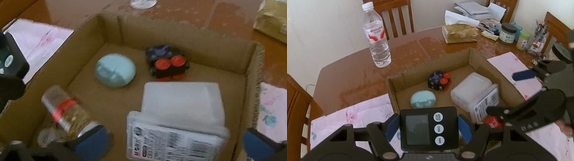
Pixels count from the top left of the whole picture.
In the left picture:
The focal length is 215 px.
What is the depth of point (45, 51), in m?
0.35
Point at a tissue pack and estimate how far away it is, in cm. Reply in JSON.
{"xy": [283, 28], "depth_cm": 35.9}
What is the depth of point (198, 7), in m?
0.45
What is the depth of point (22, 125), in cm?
20.6
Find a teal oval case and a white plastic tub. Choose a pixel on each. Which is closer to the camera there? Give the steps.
Teal oval case: pixel (115, 70), depth ≈ 27.4 cm
White plastic tub: pixel (183, 100), depth ≈ 21.9 cm
Depths: 21.9 < 27.4
Closer: white plastic tub
